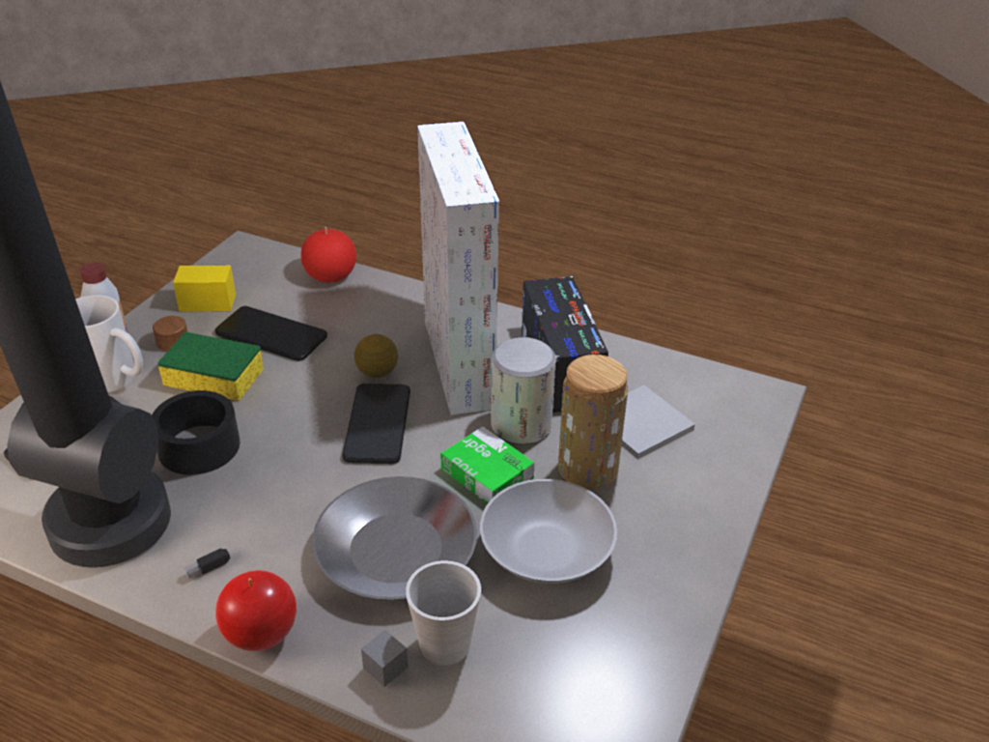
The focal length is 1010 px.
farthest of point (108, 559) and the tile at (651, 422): The tile at (651, 422).
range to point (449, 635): 0.9 m.
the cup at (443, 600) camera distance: 1.0 m.
